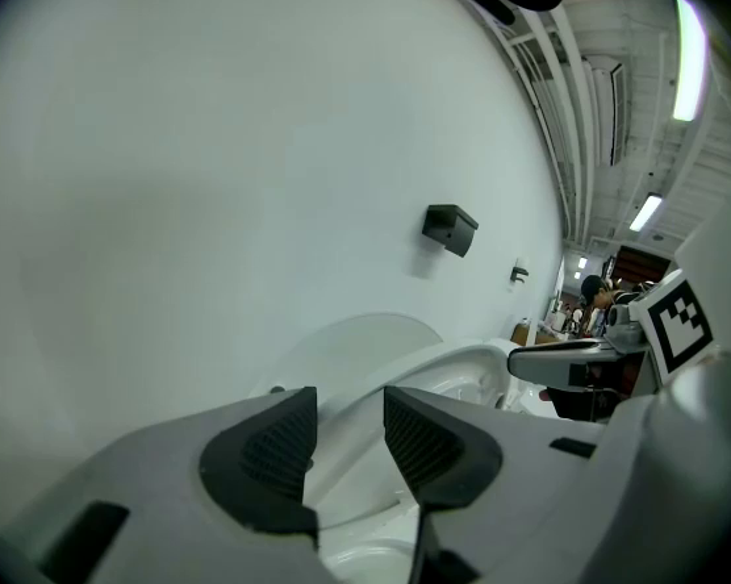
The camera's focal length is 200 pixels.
Give the depth of the spot at <235, 197> relative to the camera. [millimeters] Roughly is fine. Reply in plain English. -> The distance from the camera to the spot at <235, 197> is 308 mm.
Give the depth of the spot at <371, 209> relative to the camera. [millimeters] Roughly is fine. Reply in plain English. -> The distance from the camera to the spot at <371, 209> is 491 mm.
Give the depth of the spot at <331, 126> relative to the camera. [millimeters] Roughly is fine. Reply in plain English. -> The distance from the camera to the spot at <331, 126> is 363 mm.
Give the depth of the spot at <366, 237> relative to the camera. [millimeters] Roughly is fine. Reply in plain English. -> The distance from the camera to the spot at <366, 237> is 506 mm.
Give the depth of the spot at <504, 301> relative to the camera. [millimeters] Roughly is fine. Reply in plain English. -> The distance from the camera to the spot at <504, 301> is 1368 mm.
Give the depth of the spot at <200, 391> relative to the camera. [millimeters] Roughly is fine. Reply in plain English. -> The distance from the camera to the spot at <200, 391> is 356 mm.
What's the distance from my viewpoint to the spot at <359, 119>? [millimeters] Roughly is fine. Reply in plain English. -> The image puts the spot at <359, 119> at a depth of 391 mm.
